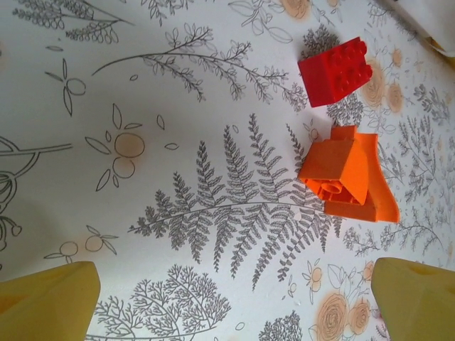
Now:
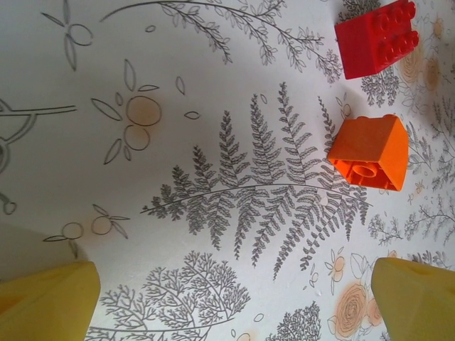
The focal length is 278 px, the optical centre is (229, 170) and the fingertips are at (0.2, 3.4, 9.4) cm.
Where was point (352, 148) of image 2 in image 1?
[319, 168]
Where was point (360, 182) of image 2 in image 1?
[329, 198]
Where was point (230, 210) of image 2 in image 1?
[209, 227]
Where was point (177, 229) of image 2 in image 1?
[160, 245]
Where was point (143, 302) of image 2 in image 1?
[131, 311]
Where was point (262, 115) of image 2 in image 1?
[235, 143]
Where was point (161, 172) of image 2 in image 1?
[145, 196]
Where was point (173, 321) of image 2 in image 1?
[158, 329]
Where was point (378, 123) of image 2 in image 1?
[340, 144]
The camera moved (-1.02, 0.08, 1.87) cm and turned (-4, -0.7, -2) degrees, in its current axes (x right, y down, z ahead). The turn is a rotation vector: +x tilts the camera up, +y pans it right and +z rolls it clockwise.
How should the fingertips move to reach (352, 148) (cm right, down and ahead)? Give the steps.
In image 1: (319, 168)
Lens distortion: small
Corrected for the turn = (319, 168) rotated by (4, 0.7, 2) degrees = (323, 152)
Disparity in x = 323 - 352 = -29 px
Pixels from centre = 323 - 229 = 94 px
Depth = (focal length * move right - pixels from centre * move ahead) / disparity = (278 * (-1.02) - 94 * 1.87) / (-29) = (-283.56 - 175.78) / (-29) = -459.34 / (-29) = 15.8 cm
Right of the camera = (x - centre x) * depth / focal length = (352 - 229) * 15.8 / 278 = 7.0 cm
Down from the camera = (y - centre y) * depth / focal length = (148 - 170) * 15.8 / 278 = -1.3 cm
Offset = (right, down, depth) - fingertips = (7.0, -1.3, 15.8) - (0.2, 3.4, 9.4) = (6.8, -4.7, 6.4) cm
Between the fingers? no
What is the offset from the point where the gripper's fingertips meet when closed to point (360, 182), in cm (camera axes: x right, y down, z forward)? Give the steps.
In image 1: (329, 198)
Lens distortion: small
Corrected for the turn = (329, 198) rotated by (4, 0.7, 2) degrees = (332, 182)
Disparity in x = 332 - 360 = -28 px
Pixels from centre = 332 - 229 = 103 px
Depth = (focal length * move right - pixels from centre * move ahead) / disparity = (278 * (-1.02) - 103 * 1.87) / (-28) = (-283.56 - 192.61) / (-28) = -476.17 / (-28) = 17.0 cm
Right of the camera = (x - centre x) * depth / focal length = (360 - 229) * 17.0 / 278 = 8.0 cm
Down from the camera = (y - centre y) * depth / focal length = (182 - 170) * 17.0 / 278 = 0.7 cm
Offset = (right, down, depth) - fingertips = (8.0, 0.7, 17.0) - (0.2, 3.4, 9.4) = (7.8, -2.7, 7.6) cm
Between the fingers? no
